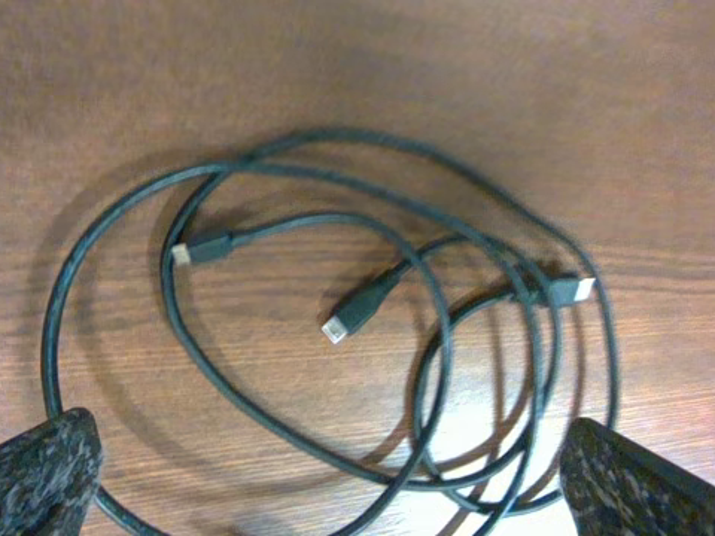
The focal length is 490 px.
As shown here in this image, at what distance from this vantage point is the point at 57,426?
79 millimetres

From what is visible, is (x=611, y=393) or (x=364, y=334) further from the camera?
(x=611, y=393)

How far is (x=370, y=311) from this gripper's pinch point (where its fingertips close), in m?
0.149

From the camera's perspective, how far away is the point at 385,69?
26.6 cm

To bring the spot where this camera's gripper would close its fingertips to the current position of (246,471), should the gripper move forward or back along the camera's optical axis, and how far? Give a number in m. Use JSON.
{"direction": "forward", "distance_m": 0.126}

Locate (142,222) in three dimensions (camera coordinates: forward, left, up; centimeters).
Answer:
(21.2, 9.6, 2.0)

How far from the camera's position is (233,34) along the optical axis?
0.235 meters

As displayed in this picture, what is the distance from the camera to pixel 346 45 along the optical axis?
259 millimetres

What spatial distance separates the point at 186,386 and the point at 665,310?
0.313m

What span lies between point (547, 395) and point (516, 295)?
63mm

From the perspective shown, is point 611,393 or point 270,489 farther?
point 611,393

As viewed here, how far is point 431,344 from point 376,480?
7.5cm

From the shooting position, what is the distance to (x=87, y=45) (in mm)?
209

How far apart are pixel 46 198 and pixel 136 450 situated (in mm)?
114

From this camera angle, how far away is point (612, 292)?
31.9 centimetres

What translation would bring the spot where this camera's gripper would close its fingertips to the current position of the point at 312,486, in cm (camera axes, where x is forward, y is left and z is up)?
(13.8, 1.8, -7.2)

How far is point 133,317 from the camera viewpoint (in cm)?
20.8

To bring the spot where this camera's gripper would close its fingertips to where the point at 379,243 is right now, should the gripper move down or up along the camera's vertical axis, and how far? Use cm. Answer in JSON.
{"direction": "up", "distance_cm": 4.7}

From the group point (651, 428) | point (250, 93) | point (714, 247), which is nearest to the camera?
point (250, 93)

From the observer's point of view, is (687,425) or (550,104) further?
(687,425)

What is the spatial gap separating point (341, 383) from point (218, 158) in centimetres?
12.5

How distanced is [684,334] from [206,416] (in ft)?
1.056

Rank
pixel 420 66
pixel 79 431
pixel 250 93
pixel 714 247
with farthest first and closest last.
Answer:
pixel 714 247 > pixel 420 66 > pixel 250 93 > pixel 79 431

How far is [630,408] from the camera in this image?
1.040 feet

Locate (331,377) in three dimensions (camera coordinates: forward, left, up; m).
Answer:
(0.241, 0.013, -0.054)

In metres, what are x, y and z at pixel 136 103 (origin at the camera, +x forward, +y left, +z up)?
(0.215, 0.100, 0.075)

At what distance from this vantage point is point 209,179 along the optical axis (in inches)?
8.78
